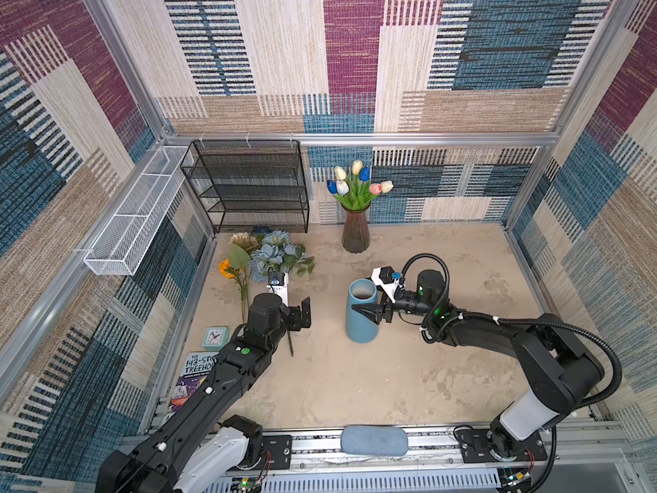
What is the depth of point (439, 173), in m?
1.122
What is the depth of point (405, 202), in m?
1.216
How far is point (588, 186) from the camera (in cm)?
86.8
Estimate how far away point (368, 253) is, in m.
1.152
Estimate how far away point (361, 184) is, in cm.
99.3
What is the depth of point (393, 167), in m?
1.093
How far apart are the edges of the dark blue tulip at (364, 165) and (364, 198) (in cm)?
10.8
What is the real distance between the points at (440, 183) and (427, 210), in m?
0.127
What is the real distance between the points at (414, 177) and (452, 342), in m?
0.652
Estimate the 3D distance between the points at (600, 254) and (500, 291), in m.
0.297
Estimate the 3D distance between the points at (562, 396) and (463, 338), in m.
0.205
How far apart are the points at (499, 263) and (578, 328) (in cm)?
71.0
